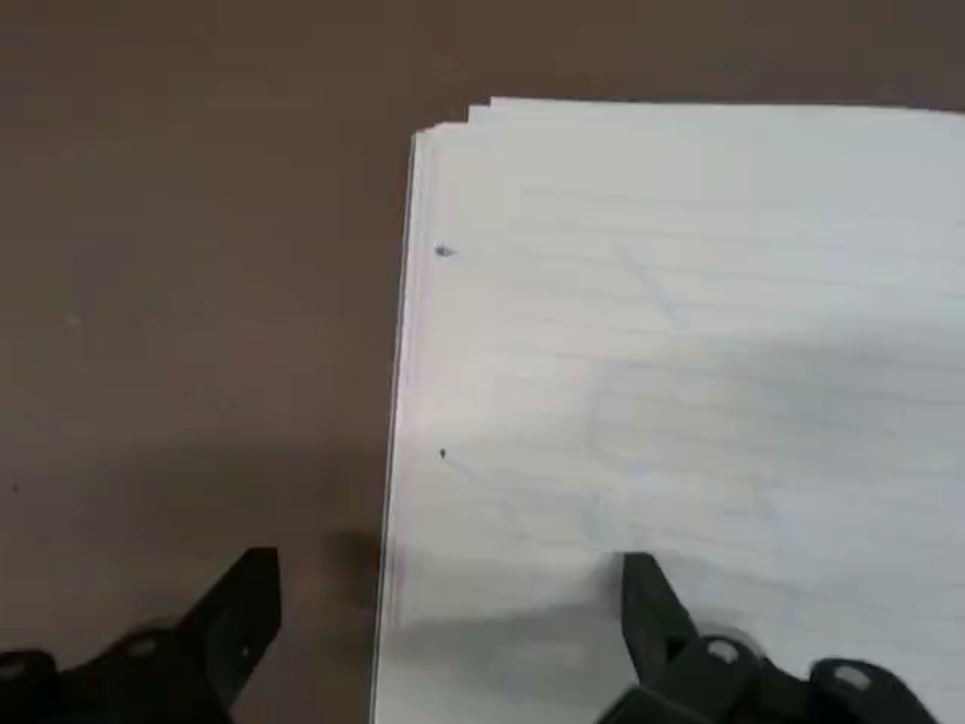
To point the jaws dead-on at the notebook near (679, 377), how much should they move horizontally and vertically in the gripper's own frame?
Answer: 5.7 cm right, 5.0 cm up
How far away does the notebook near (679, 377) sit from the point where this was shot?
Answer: ~14.6 cm
